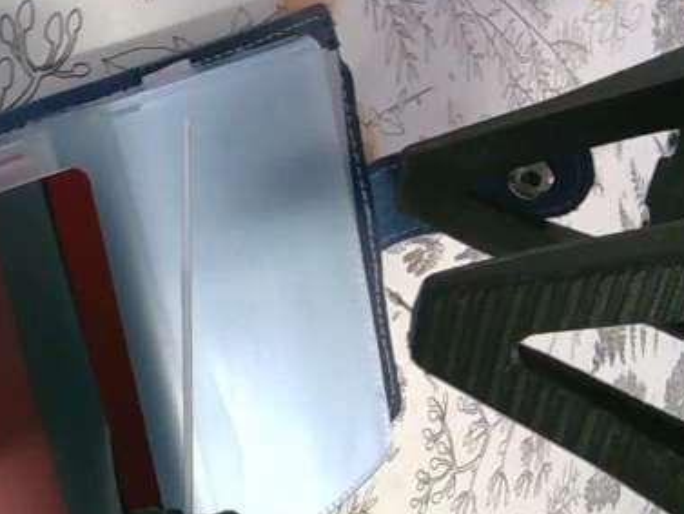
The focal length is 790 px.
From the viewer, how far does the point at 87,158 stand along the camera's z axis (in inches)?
4.50

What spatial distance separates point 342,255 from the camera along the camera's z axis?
16.3cm

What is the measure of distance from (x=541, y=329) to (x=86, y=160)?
71 mm

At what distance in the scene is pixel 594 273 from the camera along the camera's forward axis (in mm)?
116

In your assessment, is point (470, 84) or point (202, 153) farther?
point (470, 84)

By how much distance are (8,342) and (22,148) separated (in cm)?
2.7

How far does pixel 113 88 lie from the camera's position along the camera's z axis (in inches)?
5.16

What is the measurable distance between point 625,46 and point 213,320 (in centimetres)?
25.6

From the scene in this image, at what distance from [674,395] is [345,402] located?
31.3 centimetres

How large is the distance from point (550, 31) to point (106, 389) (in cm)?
21.4

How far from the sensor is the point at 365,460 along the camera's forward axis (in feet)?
0.58

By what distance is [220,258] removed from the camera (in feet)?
0.45

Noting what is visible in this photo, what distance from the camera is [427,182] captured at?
17.4cm

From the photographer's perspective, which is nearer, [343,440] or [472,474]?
[343,440]

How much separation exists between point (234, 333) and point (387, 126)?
0.08 meters

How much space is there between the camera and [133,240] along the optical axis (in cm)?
12.2

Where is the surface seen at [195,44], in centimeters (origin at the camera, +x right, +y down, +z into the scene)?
(-2.8, -4.0, 14.7)

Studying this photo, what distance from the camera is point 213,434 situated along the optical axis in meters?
0.14

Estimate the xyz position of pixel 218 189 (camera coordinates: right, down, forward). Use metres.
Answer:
(-0.022, -0.012, 0.137)

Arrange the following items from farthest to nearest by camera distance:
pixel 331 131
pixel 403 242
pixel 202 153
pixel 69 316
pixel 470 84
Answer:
pixel 470 84, pixel 403 242, pixel 331 131, pixel 202 153, pixel 69 316

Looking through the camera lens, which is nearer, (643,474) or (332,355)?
(643,474)

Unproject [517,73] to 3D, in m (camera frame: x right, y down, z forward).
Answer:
(0.053, -0.057, 0.261)

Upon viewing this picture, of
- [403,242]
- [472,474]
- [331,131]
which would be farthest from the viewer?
[472,474]
